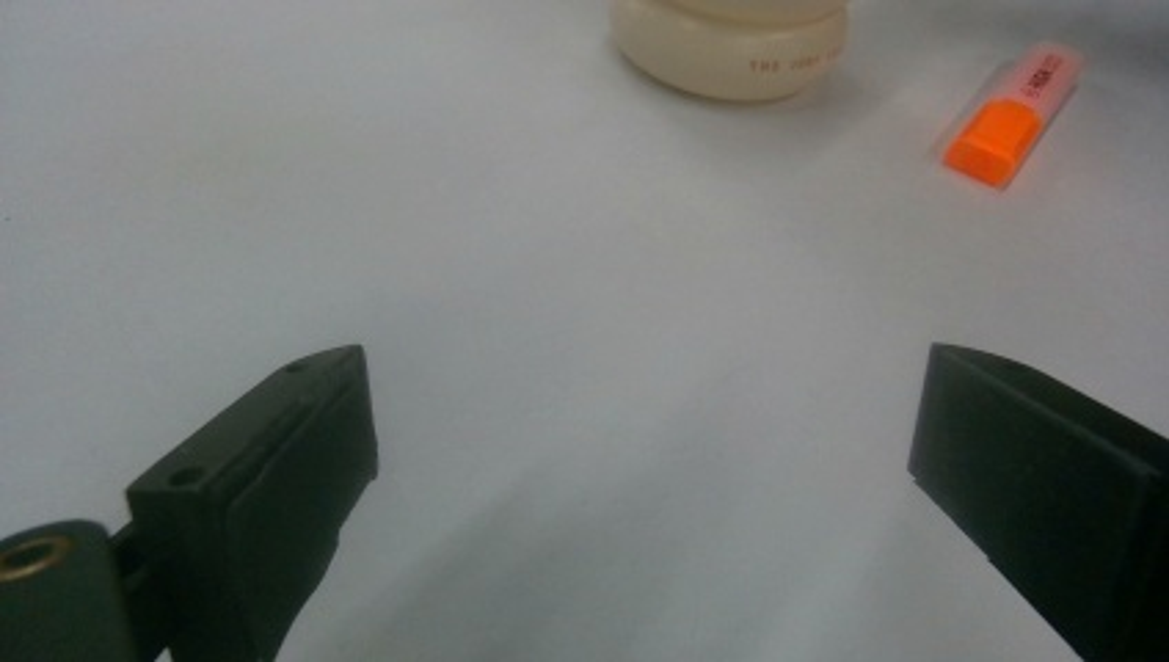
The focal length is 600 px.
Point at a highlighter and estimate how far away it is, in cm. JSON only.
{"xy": [988, 150], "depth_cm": 22.2}
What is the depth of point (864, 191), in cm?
21.9
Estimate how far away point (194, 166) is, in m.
0.20
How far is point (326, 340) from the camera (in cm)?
16.1
